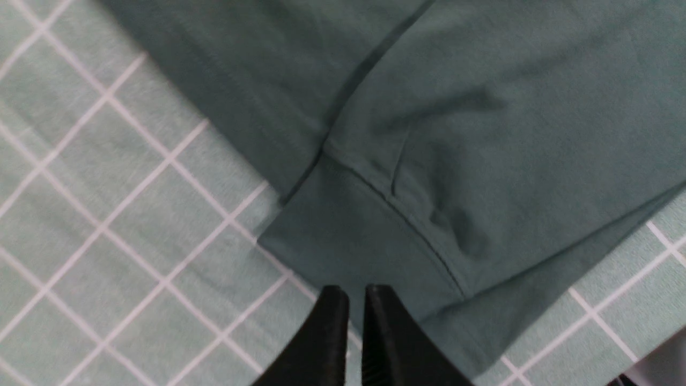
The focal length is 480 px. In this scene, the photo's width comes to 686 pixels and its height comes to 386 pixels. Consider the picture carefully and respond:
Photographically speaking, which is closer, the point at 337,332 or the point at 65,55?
the point at 337,332

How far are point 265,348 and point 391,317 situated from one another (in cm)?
16.3

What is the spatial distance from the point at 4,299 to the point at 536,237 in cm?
26.1

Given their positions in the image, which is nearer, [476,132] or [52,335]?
[476,132]

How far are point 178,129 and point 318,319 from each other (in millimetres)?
156

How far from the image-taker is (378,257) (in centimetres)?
23.3

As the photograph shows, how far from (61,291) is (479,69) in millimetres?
225

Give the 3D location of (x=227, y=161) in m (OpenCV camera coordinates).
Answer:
(-0.054, -0.014, 0.226)

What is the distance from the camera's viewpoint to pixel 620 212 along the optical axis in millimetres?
228

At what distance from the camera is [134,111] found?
0.222 m

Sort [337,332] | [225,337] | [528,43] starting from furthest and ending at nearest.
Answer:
[225,337], [528,43], [337,332]

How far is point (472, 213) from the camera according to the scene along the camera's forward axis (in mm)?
229

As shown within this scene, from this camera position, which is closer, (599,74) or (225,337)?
(599,74)

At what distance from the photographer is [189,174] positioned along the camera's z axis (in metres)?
0.227

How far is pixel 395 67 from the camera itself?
0.217 metres

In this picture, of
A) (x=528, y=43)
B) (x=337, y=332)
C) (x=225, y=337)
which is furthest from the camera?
(x=225, y=337)

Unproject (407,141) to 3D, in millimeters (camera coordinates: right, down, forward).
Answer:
(30, -24, 223)

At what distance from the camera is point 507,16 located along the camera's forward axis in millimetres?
214

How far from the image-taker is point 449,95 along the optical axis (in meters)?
0.219

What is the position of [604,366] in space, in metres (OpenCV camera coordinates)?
(0.131, 0.087, 0.242)

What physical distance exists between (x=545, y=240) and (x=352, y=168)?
98 millimetres

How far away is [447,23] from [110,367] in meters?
0.233

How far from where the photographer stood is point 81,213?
0.230 m
